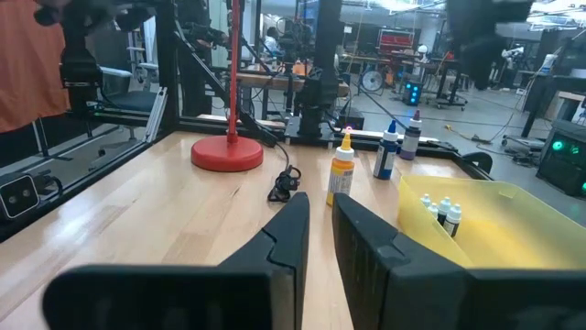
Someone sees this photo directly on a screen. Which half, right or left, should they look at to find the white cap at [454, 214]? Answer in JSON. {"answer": "right"}
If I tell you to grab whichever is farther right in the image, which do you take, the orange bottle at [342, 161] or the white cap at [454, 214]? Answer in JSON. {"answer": "the white cap"}
